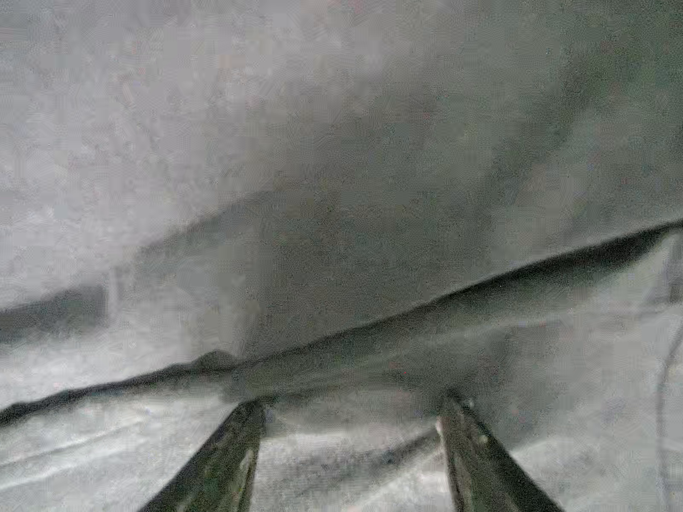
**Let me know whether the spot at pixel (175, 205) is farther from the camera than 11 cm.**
No.

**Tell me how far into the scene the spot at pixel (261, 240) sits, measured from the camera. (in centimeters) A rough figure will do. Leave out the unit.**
8

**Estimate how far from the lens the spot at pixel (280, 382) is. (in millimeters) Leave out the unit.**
92

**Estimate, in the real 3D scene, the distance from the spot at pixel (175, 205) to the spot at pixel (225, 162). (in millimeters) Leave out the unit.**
19

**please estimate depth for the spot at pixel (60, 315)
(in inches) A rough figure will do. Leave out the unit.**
4

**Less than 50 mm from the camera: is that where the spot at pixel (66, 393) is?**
No.

